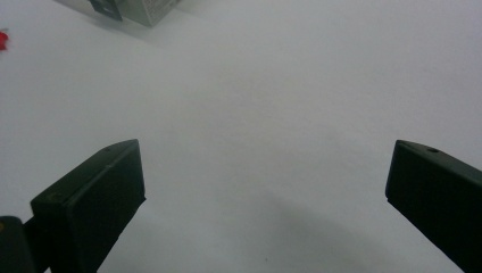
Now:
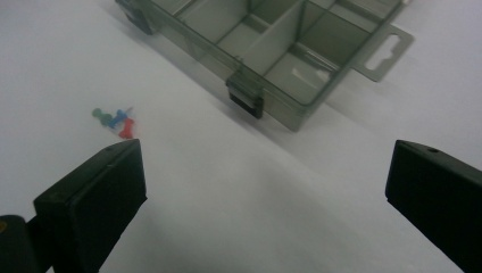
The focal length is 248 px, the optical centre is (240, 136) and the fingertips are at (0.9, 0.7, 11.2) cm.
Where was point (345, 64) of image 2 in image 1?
out of view
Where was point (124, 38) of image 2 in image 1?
out of view
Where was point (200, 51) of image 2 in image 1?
out of view
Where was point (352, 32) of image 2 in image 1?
out of view
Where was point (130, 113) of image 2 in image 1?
[4, 33]
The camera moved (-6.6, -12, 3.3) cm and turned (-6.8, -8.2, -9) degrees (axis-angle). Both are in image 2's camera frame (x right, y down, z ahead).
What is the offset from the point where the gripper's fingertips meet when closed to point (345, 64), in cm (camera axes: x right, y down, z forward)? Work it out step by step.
In image 1: out of view, so can't triangulate
Depth by eye ≈ 13.6 cm
Right of the camera = (x - centre x) * depth / focal length = (345 - 240) * 13.6 / 248 = 5.8 cm
Down from the camera = (y - centre y) * depth / focal length = (64 - 136) * 13.6 / 248 = -3.9 cm
Offset = (right, down, depth) - fingertips = (5.8, -3.9, 13.6) - (0.9, 0.7, 11.2) = (4.9, -4.6, 2.4) cm
Between the fingers? no
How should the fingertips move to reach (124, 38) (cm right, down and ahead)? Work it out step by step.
In image 1: out of view, so can't triangulate
Depth by eye ≈ 20.8 cm
Right of the camera = (x - centre x) * depth / focal length = (124 - 240) * 20.8 / 248 = -9.7 cm
Down from the camera = (y - centre y) * depth / focal length = (38 - 136) * 20.8 / 248 = -8.2 cm
Offset = (right, down, depth) - fingertips = (-9.7, -8.2, 20.8) - (0.9, 0.7, 11.2) = (-10.6, -8.9, 9.6) cm
Between the fingers? no
